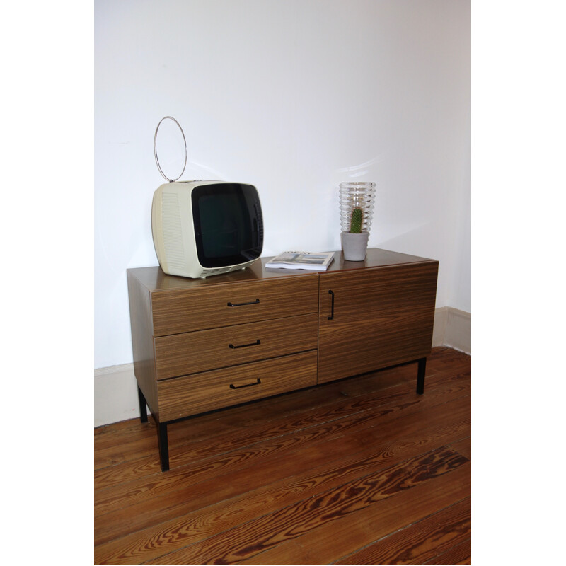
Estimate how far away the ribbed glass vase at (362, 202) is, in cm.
213.3
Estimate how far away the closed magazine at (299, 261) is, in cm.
191.1
